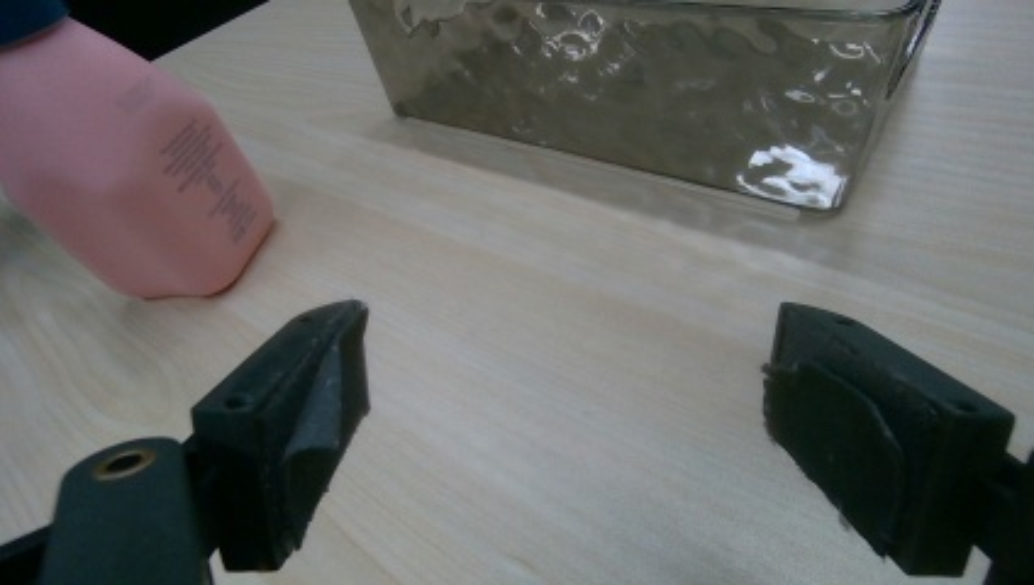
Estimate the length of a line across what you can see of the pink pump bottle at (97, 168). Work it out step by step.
Physical size ≈ 8.0 cm
Opposite edges: (49, 235), (167, 74)
Size in pixels = √((167 - 49)² + (235 - 74)²) = 200 px
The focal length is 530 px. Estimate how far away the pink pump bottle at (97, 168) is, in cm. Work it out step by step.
Distance = focal length · physical size / size in pixels = 530 · 8.0 / 200 = 21.2 cm
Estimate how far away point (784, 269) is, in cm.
19.6
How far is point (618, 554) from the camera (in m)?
0.14
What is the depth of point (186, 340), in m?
0.23
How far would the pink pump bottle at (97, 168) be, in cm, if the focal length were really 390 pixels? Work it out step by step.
Distance = focal length · physical size / size in pixels = 390 · 8.0 / 200 = 15.6 cm
